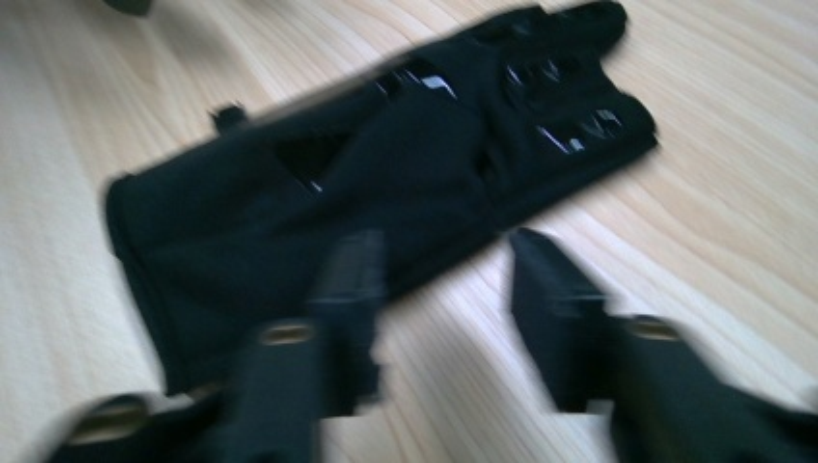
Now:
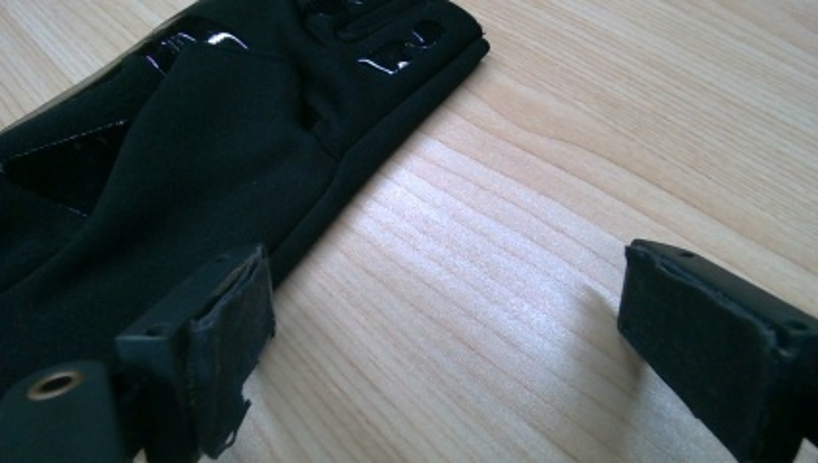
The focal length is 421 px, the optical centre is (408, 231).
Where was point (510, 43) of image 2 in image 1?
[677, 140]
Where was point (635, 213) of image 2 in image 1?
[803, 333]
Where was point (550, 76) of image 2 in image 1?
[719, 180]
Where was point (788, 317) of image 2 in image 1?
on the gripper
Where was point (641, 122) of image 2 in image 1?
[812, 241]
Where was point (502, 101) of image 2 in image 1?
[671, 199]
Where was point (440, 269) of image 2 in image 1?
hidden
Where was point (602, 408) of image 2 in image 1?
out of view
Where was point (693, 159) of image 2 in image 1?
out of view
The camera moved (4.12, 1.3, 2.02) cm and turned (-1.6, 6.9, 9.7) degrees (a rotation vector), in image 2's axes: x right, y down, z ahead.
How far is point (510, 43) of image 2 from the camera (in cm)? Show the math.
In image 1: (677, 140)
Lens distortion: small
Without the rotation = (677, 140) rotated by (1.6, -6.9, -9.7) degrees = (594, 96)
Disparity in x = 594 − 510 = 84 px
Pixels from centre = 594 − 408 = 186 px
Depth = (focal length × move right − pixels from centre × move ahead) ÷ disparity = (421 × 4.12 − 186 × 2.02) ÷ 84 = (1734.52 − 375.72) ÷ 84 = 1358.8 ÷ 84 = 16.2 cm
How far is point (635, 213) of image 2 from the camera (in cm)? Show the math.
In image 1: (803, 333)
Lens distortion: small
Without the rotation = (803, 333) rotated by (1.6, -6.9, -9.7) degrees = (725, 254)
Disparity in x = 725 − 635 = 90 px
Pixels from centre = 725 − 408 = 317 px
Depth = (focal length × move right − pixels from centre × move ahead) ÷ disparity = (421 × 4.12 − 317 × 2.02) ÷ 90 = (1734.52 − 640.34) ÷ 90 = 1094.18 ÷ 90 = 12.2 cm
